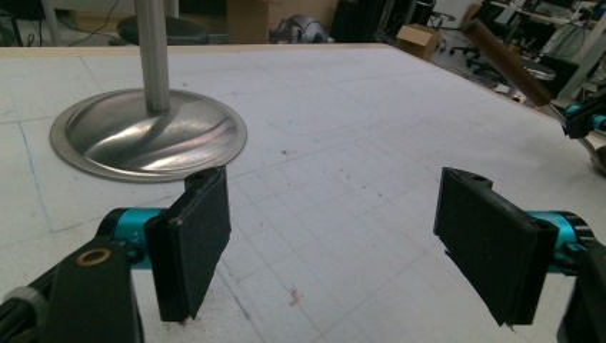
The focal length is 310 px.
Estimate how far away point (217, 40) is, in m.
2.475
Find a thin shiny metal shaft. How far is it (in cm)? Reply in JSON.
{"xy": [160, 103], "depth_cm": 25.2}
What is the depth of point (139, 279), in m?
0.159
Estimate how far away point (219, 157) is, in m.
0.248
